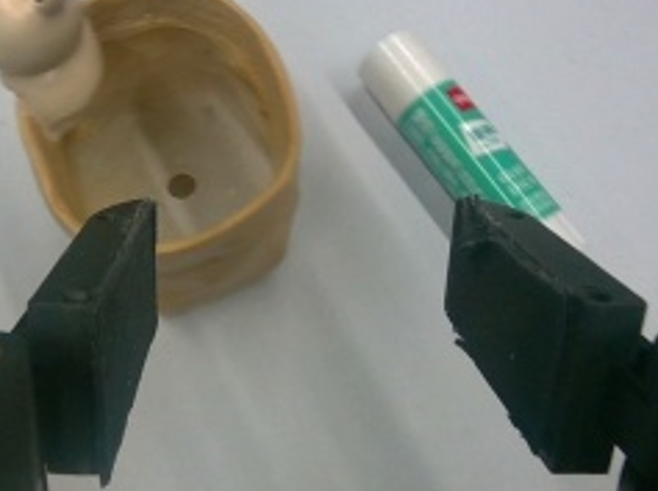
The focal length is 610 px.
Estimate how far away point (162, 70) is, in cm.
18.4
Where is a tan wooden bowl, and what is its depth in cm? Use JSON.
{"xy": [187, 137], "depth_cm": 22.2}
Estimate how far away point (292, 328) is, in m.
0.201
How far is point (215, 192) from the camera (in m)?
0.217
